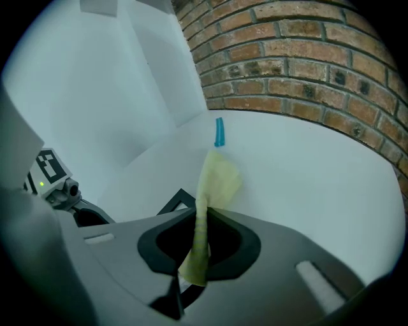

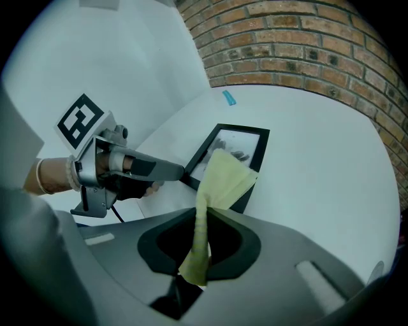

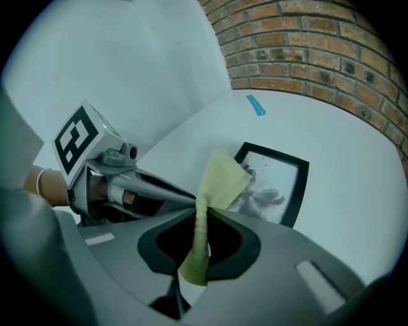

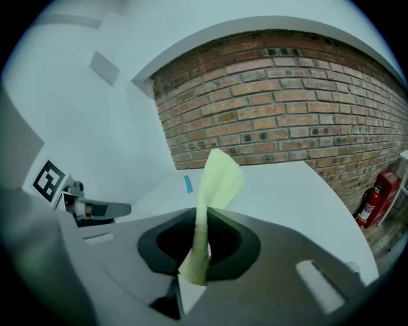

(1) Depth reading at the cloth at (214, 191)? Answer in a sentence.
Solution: The picture puts the cloth at (214, 191) at a depth of 118 mm.
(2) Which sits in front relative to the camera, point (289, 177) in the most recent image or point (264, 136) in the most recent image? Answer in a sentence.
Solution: Of point (289, 177) in the most recent image and point (264, 136) in the most recent image, the shallower in depth is point (289, 177) in the most recent image.
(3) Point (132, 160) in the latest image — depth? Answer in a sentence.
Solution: The camera is separated from point (132, 160) in the latest image by 431 mm.
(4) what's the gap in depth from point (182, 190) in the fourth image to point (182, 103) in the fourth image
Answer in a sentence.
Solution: Point (182, 103) in the fourth image sits deeper in the scene than point (182, 190) in the fourth image, by 75 mm.
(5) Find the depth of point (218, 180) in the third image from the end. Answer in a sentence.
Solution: The scene depth at point (218, 180) in the third image from the end is 120 mm.
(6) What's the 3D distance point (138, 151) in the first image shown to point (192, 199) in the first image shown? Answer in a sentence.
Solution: The distance from point (138, 151) in the first image shown to point (192, 199) in the first image shown is 343 mm.
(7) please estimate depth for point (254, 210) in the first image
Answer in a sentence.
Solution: The scene depth at point (254, 210) in the first image is 105 mm.
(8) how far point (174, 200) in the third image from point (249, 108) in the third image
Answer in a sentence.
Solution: The direct distance between point (174, 200) in the third image and point (249, 108) in the third image works out to 317 mm.
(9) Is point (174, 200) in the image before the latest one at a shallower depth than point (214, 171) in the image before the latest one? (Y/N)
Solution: Y
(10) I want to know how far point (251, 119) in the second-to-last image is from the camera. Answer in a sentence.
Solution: Point (251, 119) in the second-to-last image lies at roughly 221 mm from the camera.
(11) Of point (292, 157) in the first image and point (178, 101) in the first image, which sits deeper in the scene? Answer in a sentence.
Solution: Ranking point (292, 157) in the first image and point (178, 101) in the first image by depth, the farther comes out as point (178, 101) in the first image.
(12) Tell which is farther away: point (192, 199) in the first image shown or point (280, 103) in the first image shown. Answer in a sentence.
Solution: In terms of distance to the camera, between point (192, 199) in the first image shown and point (280, 103) in the first image shown the larger belongs to point (280, 103) in the first image shown.
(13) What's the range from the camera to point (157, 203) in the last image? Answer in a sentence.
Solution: Point (157, 203) in the last image has a depth from the camera of 365 mm.
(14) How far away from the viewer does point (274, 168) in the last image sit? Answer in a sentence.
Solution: The estimated depth of point (274, 168) in the last image from the camera is 393 mm.
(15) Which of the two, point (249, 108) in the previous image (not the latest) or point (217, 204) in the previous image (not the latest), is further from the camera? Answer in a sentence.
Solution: Of point (249, 108) in the previous image (not the latest) and point (217, 204) in the previous image (not the latest), the camera is farther from point (249, 108) in the previous image (not the latest).
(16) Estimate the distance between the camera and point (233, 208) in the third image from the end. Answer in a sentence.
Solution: The camera sees point (233, 208) in the third image from the end at a depth of 119 mm.
